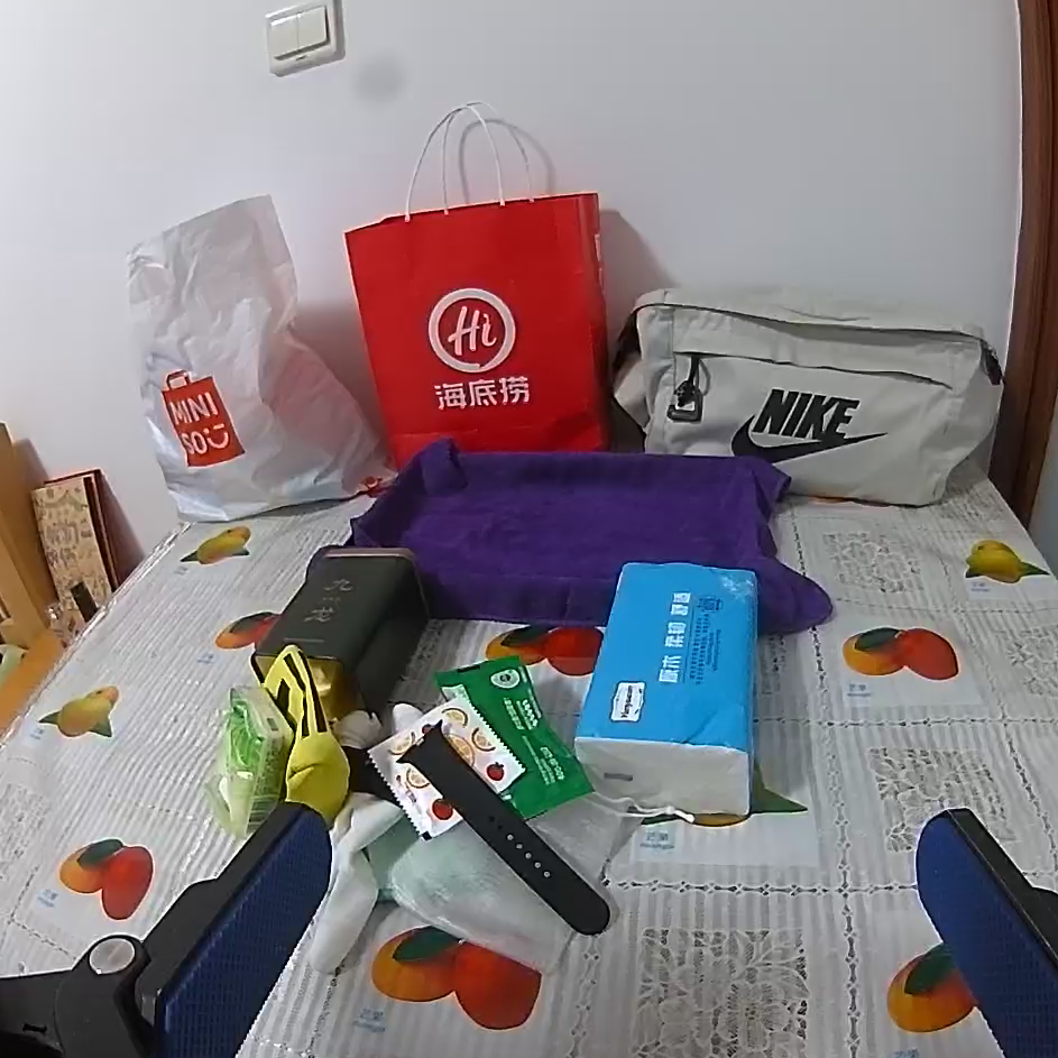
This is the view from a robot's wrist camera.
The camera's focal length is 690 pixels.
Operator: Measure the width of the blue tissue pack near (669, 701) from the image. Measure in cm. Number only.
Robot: 8.7
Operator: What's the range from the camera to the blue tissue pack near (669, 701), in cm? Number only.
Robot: 35.2
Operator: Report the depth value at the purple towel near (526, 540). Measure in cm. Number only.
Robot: 58.8
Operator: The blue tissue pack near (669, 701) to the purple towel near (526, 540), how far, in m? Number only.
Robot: 0.280
